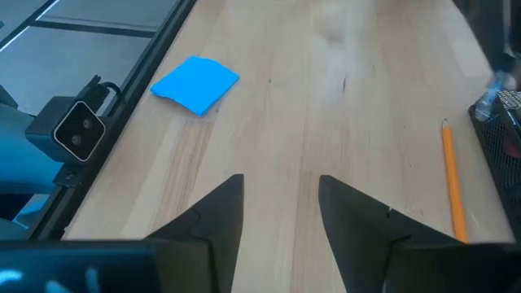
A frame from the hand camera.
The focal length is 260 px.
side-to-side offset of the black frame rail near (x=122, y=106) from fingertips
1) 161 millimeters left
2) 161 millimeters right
1) 161 millimeters left
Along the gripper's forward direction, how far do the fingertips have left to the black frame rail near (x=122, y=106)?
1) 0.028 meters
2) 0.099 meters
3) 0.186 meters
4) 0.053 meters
3) 0.186 meters
